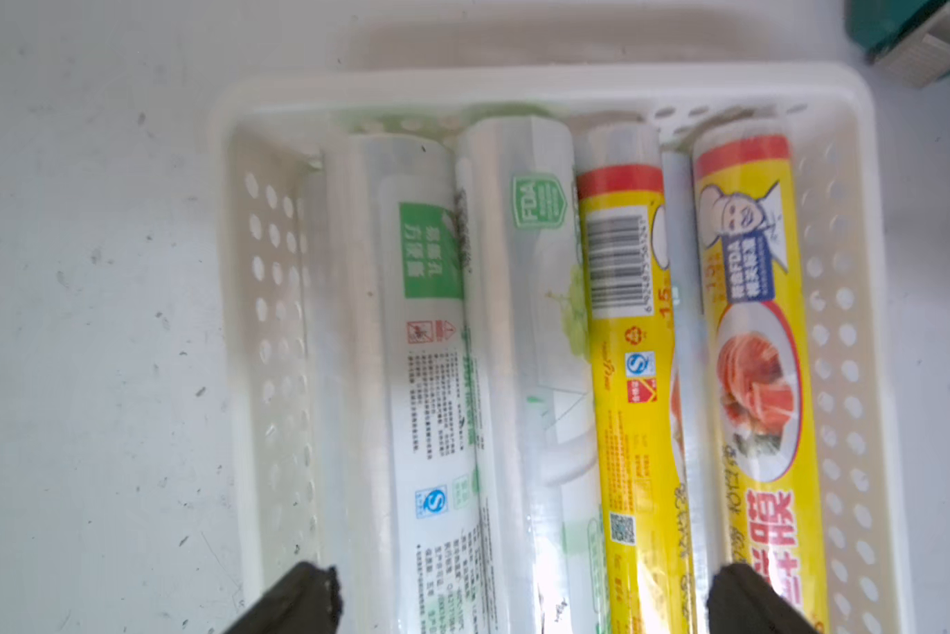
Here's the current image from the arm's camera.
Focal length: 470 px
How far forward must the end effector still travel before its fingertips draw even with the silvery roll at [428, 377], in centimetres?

7.3 centimetres

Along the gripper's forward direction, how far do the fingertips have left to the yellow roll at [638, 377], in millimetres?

95 millimetres

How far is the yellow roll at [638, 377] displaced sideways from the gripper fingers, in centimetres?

4.6 centimetres to the right

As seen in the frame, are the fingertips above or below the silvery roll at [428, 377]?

below

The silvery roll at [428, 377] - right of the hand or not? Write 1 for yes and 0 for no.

0

